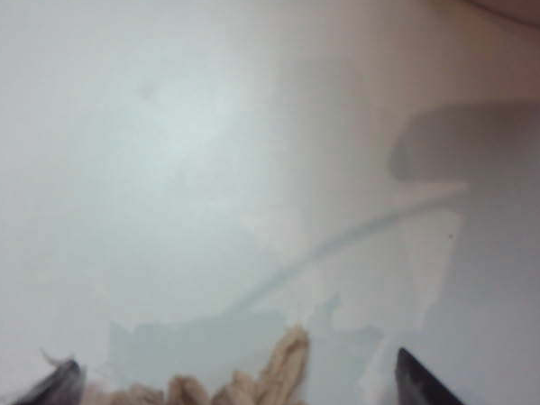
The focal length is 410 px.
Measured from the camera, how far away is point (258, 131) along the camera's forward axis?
0.468ft

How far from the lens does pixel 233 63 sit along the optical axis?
0.149 meters

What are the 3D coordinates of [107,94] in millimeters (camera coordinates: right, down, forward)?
(-56, -37, 143)

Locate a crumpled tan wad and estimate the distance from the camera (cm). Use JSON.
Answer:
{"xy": [242, 389], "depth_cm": 11.9}

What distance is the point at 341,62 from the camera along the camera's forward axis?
0.498ft

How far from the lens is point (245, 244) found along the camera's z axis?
0.434 feet

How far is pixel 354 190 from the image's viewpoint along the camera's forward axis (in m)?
0.139

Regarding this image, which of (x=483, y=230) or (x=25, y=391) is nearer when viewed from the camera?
(x=25, y=391)

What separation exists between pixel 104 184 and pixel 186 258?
36 mm

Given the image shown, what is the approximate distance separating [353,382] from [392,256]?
4.1 centimetres

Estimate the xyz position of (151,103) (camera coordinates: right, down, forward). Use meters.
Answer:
(-0.041, -0.034, 0.143)

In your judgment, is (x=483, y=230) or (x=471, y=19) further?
(x=471, y=19)

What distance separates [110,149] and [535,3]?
15.9cm

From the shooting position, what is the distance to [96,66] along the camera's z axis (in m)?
0.145

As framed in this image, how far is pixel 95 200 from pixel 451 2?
0.500ft

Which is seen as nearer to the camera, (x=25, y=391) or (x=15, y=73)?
(x=25, y=391)

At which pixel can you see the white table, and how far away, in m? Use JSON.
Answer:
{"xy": [206, 151], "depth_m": 0.140}

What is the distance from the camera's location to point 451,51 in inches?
6.14

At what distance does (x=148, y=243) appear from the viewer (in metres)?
0.131
